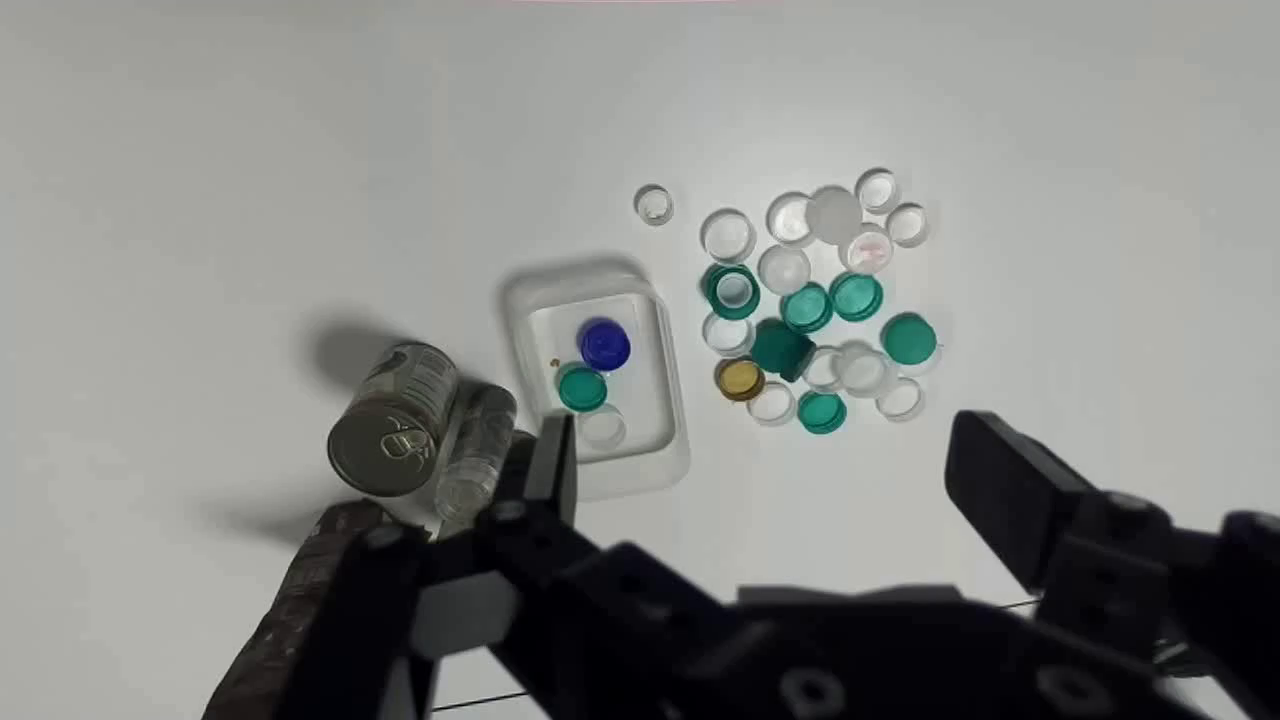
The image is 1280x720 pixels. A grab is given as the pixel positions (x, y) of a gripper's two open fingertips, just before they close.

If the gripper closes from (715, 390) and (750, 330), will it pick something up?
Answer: No

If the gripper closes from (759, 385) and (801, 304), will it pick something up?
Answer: Yes

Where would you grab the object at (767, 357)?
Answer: [[766, 377], [800, 316]]

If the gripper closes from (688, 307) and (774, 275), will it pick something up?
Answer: Yes

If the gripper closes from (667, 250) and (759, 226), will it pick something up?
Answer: No

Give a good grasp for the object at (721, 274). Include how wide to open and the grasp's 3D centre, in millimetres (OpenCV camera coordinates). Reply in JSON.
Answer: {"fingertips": [[696, 307], [765, 270]], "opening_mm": 61, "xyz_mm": [80, -56, 545]}

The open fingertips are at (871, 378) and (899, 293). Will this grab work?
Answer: No

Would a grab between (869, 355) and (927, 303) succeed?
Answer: No

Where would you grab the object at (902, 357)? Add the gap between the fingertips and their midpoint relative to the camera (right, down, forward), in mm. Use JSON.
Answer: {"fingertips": [[878, 364], [936, 313]], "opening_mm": 62, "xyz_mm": [232, -17, 573]}

